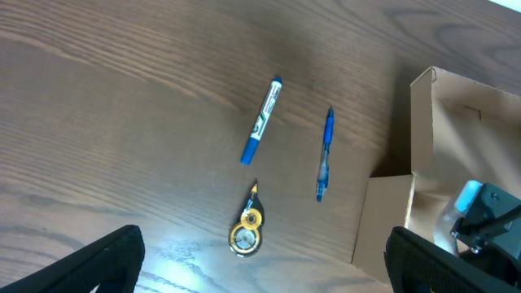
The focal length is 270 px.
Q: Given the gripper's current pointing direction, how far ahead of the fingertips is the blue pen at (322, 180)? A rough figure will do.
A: 26 cm.
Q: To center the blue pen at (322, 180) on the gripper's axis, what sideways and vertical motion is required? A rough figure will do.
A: 9 cm right; 15 cm down.
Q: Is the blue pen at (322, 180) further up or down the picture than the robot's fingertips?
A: Up.
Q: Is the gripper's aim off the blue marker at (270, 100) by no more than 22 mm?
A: No.
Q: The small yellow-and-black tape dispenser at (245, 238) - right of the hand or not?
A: No.
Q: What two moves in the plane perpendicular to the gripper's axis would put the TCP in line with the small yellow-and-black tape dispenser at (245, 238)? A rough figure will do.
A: 2 cm left; 20 cm down.
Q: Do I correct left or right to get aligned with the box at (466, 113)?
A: Right.
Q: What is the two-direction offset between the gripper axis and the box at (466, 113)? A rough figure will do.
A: 28 cm right; 4 cm down.
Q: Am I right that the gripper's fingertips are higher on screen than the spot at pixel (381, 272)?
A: Yes.
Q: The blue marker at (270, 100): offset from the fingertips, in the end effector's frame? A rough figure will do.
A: 1 cm right; 4 cm down; 31 cm forward.
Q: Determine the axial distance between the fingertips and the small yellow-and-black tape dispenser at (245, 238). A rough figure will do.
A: 20 cm.
